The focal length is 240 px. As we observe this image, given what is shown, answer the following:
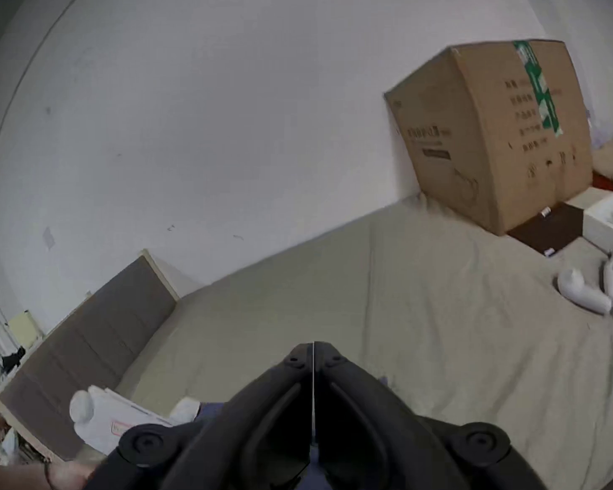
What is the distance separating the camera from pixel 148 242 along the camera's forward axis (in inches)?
48.11

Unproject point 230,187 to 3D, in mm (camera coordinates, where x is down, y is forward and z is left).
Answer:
(-279, 1093, 367)

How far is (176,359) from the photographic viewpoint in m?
0.700

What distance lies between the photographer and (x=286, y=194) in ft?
3.610

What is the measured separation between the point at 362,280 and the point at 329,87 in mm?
834

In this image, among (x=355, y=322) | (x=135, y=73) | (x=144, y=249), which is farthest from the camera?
(x=144, y=249)

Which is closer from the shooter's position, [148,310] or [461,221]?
[461,221]

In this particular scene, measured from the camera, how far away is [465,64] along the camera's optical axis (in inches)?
13.79

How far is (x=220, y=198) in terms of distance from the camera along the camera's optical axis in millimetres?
1115

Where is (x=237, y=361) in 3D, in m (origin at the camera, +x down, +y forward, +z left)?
(0.306, 0.563, 0.183)

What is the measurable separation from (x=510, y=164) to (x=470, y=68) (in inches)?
9.94

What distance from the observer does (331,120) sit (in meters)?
0.960

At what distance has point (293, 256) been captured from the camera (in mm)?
1064

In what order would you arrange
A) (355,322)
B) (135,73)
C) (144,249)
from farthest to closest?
(144,249)
(135,73)
(355,322)

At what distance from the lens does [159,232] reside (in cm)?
119.8

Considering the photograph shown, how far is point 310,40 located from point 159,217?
1.185m

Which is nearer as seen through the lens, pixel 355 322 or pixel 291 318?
pixel 355 322

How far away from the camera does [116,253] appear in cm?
126.1

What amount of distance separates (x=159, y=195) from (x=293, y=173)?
737 millimetres

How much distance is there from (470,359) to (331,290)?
1.420 ft

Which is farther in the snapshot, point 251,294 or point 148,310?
point 148,310

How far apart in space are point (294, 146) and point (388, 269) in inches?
27.34

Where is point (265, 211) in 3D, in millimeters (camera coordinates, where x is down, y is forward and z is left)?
(-160, 1135, 200)
